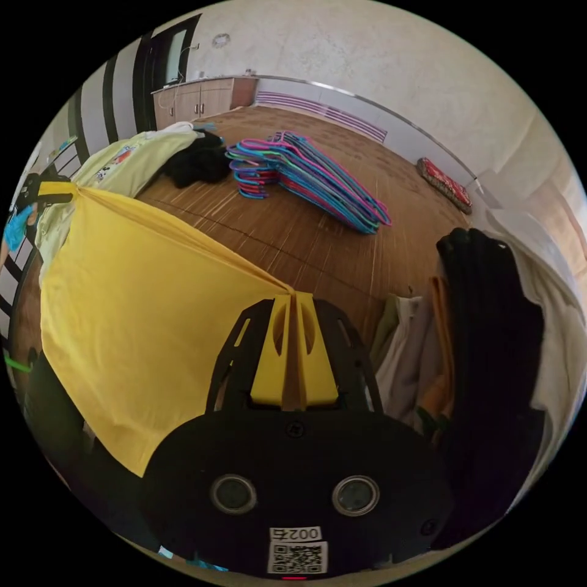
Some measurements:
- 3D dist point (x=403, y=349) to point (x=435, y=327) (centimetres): 7
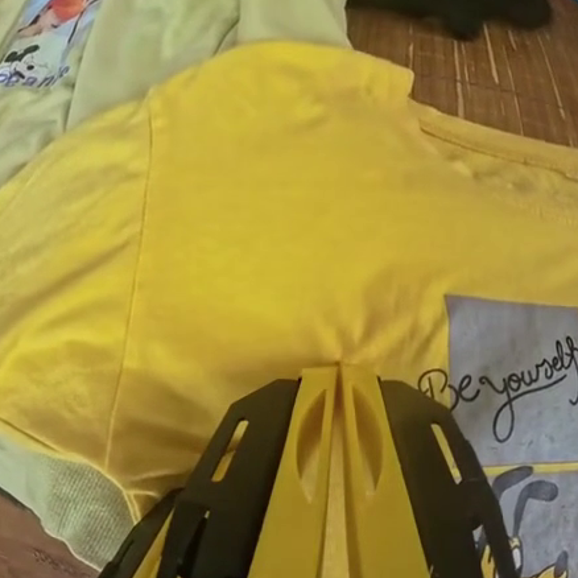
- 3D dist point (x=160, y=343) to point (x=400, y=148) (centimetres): 19
